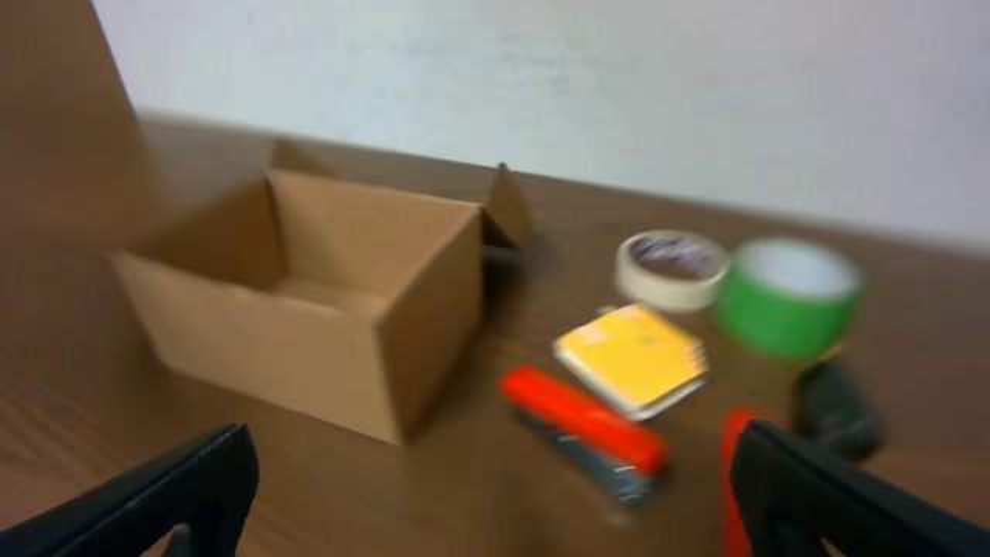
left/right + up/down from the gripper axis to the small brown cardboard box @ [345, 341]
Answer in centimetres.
Left by 7.6 centimetres / down by 6.8 centimetres.
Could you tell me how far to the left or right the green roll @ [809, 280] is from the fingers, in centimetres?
Right by 24.6 centimetres.
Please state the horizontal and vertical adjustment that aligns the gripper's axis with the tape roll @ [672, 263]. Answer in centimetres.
Right by 16.7 centimetres / down by 11.2 centimetres.
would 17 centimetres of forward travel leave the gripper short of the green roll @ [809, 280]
Yes.
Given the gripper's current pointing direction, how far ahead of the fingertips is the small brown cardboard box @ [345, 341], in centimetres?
Roughly 15.1 centimetres.
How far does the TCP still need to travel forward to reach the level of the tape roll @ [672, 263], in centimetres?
Roughly 36.1 centimetres.
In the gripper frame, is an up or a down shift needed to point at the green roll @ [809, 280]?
Down.
